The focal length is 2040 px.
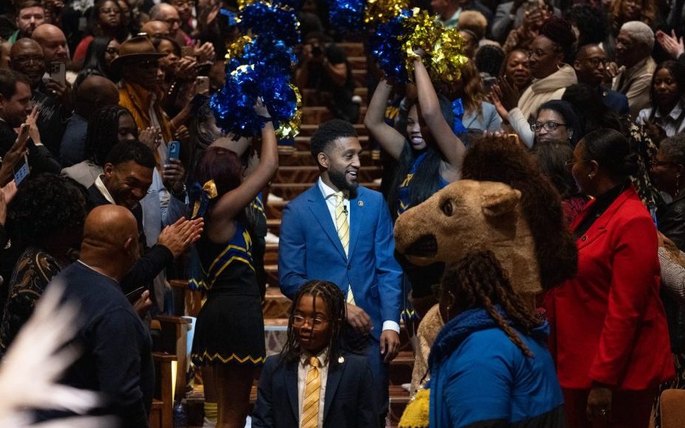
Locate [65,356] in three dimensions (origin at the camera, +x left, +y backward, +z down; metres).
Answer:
(0.15, -1.11, 0.08)

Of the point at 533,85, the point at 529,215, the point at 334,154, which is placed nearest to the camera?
the point at 529,215

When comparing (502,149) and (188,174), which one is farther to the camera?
(188,174)

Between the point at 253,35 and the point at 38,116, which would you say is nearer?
the point at 253,35

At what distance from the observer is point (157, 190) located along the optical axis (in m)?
11.8

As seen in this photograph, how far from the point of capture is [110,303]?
594cm

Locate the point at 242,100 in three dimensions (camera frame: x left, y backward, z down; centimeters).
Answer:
(49, -1004, -56)

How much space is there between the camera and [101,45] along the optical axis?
53.1ft

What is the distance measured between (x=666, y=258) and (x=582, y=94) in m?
3.71

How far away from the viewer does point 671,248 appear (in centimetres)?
954

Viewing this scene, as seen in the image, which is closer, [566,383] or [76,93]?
[566,383]

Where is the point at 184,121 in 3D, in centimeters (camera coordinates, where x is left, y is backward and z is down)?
(117, -1509, -68)

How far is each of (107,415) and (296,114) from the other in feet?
15.3

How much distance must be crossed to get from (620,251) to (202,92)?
7966 millimetres

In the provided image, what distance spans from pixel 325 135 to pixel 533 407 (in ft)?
16.5

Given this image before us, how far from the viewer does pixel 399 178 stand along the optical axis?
1083cm

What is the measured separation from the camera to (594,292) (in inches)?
315

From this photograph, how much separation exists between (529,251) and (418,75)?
449 centimetres

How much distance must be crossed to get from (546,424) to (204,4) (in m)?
18.4

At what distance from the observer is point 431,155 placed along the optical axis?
10.2 metres

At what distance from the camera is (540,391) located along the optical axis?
527 centimetres

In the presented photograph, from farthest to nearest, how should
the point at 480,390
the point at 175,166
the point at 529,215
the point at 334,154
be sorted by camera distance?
the point at 175,166 > the point at 334,154 > the point at 529,215 > the point at 480,390

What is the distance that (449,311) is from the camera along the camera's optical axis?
18.5 feet
